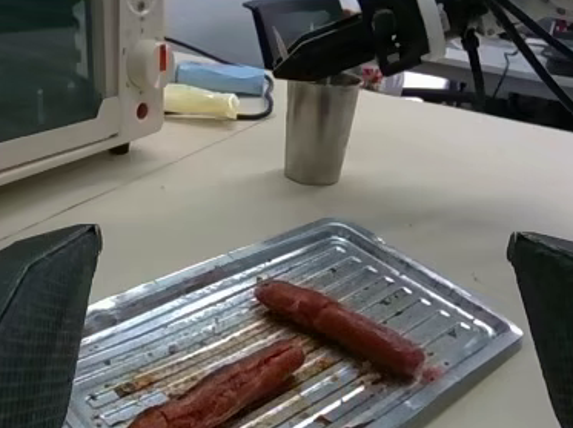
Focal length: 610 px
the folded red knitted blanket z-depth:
Can't see any folded red knitted blanket
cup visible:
Y
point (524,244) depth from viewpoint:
102 millimetres
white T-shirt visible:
N
